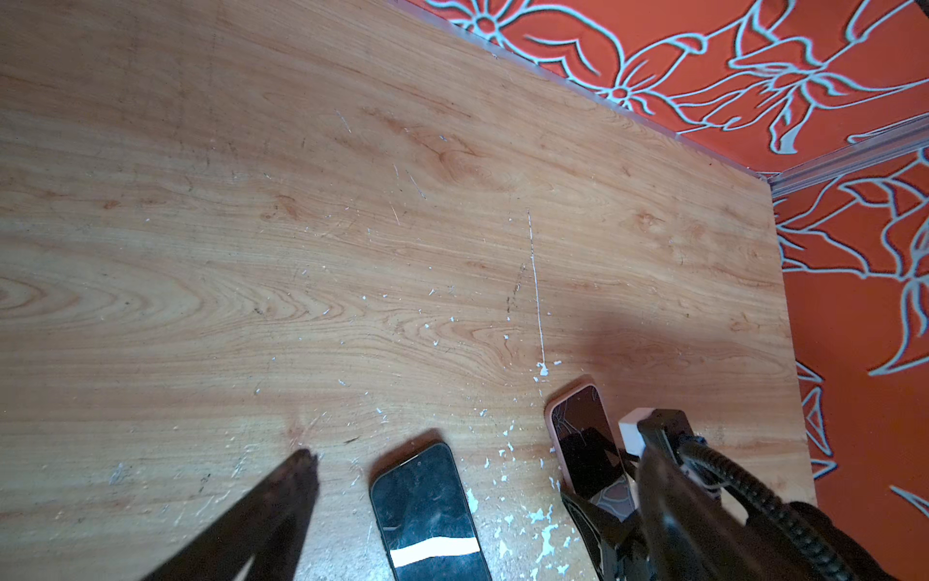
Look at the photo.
how much do we translate the arm in the plane perpendicular to the gripper's axis to target the phone at (417, 495)
=> left: 0.044 m, down: 0.190 m
Looking down the gripper's axis, how far ahead of the tips is the phone at (417, 495)?
=> 0.110 m
